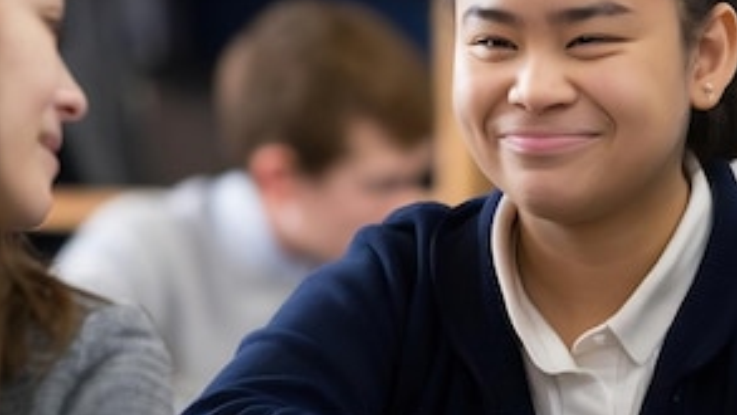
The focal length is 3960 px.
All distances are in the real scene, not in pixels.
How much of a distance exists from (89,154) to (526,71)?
403 centimetres

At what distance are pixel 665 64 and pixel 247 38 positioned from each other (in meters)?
3.23

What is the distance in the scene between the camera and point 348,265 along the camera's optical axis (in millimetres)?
3379

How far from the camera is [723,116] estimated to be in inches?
137

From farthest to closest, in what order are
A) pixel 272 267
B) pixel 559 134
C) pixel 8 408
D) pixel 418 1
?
pixel 418 1 > pixel 272 267 > pixel 559 134 > pixel 8 408

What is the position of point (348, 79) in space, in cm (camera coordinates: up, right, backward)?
(20, -3, -614)

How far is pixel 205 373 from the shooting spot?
20.4 ft

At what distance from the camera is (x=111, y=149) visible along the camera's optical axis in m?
7.09

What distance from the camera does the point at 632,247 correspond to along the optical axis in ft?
10.7

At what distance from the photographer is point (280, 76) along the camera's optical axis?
243 inches

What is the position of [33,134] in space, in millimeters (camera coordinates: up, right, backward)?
(47, -216, -2555)

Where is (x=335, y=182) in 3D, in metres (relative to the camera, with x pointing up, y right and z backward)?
(0.04, -0.05, -6.18)

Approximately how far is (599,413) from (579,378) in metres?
0.04

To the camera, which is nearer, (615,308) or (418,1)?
(615,308)

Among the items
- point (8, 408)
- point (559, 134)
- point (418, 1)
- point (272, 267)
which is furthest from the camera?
point (418, 1)

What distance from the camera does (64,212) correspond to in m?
7.04

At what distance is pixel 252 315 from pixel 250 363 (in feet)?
10.0

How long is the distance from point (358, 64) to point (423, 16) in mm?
1301

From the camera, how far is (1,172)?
2.53 metres

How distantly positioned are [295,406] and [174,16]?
13.8 feet

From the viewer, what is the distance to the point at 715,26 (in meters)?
3.28

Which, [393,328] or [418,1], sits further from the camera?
[418,1]

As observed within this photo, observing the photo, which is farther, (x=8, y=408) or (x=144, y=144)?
(x=144, y=144)
